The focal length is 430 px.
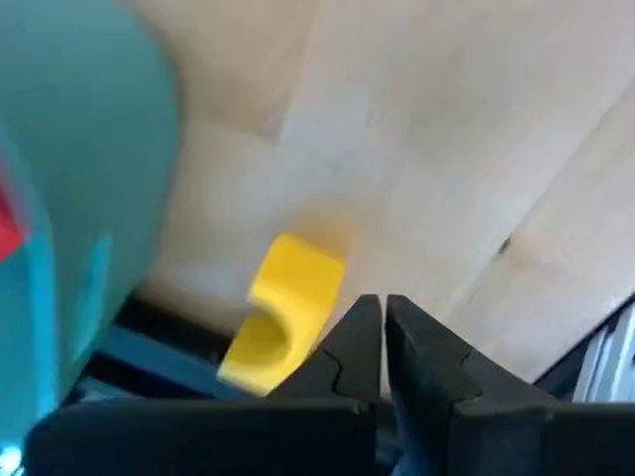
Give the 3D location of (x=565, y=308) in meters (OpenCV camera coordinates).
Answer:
(0.100, 0.028, 0.165)

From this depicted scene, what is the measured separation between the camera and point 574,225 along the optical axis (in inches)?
5.68

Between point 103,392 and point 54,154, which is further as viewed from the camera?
point 103,392

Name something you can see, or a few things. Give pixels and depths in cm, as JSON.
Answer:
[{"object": "yellow block", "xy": [281, 311], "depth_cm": 16.7}]

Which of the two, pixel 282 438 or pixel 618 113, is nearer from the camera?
pixel 282 438

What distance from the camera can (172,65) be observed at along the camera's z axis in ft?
0.477

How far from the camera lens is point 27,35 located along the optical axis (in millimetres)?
102

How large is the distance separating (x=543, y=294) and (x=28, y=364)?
19.5 cm

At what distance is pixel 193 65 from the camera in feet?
0.472

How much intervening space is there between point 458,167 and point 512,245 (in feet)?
0.126

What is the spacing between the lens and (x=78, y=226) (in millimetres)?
113

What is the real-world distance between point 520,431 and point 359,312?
0.054 meters

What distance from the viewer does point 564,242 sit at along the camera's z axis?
0.488 feet

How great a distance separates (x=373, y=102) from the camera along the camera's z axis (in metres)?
0.137

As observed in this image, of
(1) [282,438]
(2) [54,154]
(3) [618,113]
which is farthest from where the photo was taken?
(3) [618,113]

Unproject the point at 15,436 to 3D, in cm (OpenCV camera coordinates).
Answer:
(-9.9, 6.5, 14.5)

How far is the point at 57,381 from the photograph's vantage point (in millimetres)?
126

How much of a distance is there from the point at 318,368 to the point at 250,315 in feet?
0.477
